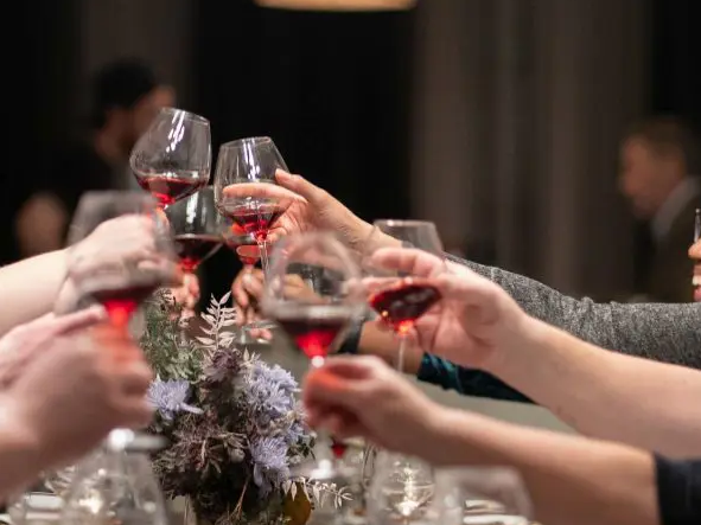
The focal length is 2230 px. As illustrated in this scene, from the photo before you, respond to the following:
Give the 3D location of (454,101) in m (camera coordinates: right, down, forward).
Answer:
(0.51, -0.79, 10.95)

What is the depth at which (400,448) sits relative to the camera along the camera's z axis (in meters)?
2.16

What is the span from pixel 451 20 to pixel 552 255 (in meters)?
1.25

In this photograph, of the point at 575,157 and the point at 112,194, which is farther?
the point at 575,157

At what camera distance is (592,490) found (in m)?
2.16

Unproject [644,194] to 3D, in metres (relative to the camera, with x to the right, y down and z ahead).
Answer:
(1.21, -0.28, 9.27)

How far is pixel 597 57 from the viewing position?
10940 mm

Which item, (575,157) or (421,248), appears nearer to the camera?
(421,248)

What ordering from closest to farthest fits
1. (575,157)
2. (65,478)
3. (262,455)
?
(65,478), (262,455), (575,157)

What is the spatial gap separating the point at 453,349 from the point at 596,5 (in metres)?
8.37

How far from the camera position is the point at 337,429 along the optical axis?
2.18m

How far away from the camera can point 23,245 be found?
1010cm

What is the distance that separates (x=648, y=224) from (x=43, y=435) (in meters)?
8.81

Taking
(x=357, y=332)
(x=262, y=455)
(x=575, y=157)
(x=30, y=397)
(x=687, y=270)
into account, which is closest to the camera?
(x=30, y=397)

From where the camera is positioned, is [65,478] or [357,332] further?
[357,332]

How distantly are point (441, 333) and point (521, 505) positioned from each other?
34.2 inches

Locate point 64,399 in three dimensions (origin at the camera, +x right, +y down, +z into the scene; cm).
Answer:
(-24, 12, 188)

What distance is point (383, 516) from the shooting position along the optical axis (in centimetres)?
223

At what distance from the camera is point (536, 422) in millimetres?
5603

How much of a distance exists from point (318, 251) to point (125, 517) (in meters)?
0.39

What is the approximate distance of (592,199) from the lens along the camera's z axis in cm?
1091

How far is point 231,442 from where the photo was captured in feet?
9.27

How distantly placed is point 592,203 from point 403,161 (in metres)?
0.94
